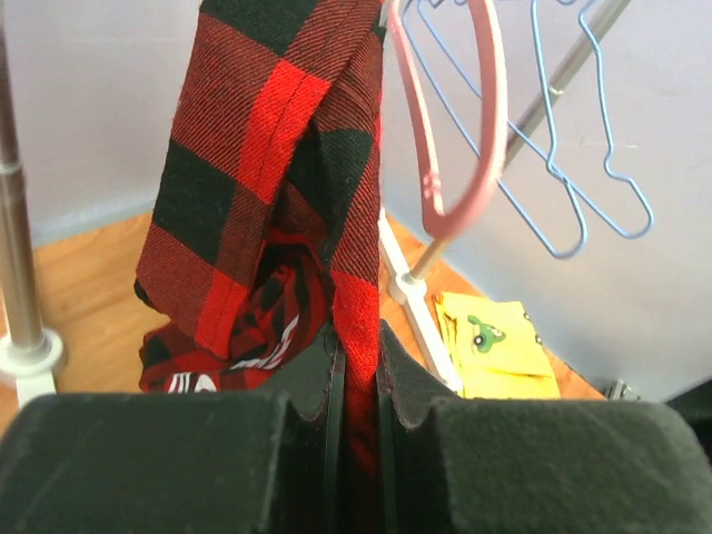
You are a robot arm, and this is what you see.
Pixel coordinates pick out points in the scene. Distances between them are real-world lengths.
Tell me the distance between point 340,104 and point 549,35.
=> roughly 0.652 meters
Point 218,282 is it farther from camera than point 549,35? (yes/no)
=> no
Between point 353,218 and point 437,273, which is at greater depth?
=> point 437,273
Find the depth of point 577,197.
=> roughly 0.689 meters
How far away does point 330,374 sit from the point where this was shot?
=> roughly 0.093 meters
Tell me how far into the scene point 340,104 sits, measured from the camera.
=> roughly 0.114 meters
